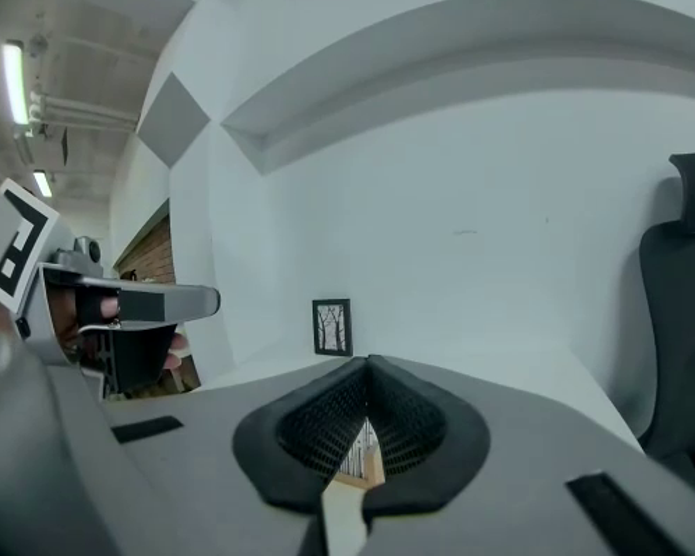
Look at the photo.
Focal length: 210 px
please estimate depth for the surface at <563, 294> 301 mm
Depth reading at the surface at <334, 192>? 524 mm
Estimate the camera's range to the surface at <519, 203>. 317 mm
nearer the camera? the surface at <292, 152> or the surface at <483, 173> The surface at <483, 173>
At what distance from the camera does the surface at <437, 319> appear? 446 mm
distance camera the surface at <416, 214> 430 mm
